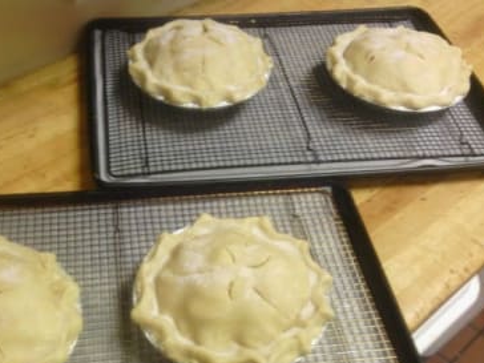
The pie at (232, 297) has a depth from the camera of ninety-six centimetres.
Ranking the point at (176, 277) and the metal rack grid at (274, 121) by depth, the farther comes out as the metal rack grid at (274, 121).
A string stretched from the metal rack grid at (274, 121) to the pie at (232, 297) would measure thirty-six centimetres.
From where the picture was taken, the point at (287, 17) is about one hundred thirty-eight centimetres away.
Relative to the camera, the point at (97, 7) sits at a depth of one hundred thirty centimetres.
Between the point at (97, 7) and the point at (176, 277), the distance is fifty-four centimetres.
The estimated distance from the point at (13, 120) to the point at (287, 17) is fifty-one centimetres.
